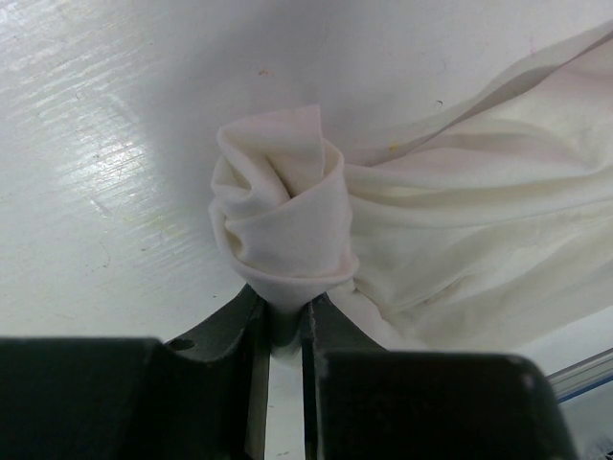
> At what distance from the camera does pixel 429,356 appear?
approximately 0.033 m
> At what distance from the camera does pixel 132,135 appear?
approximately 0.112 m
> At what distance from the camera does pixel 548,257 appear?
approximately 0.208 m
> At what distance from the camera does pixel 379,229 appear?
approximately 0.158 m
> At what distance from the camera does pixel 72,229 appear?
approximately 0.127 m
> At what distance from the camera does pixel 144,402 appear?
approximately 0.037 m
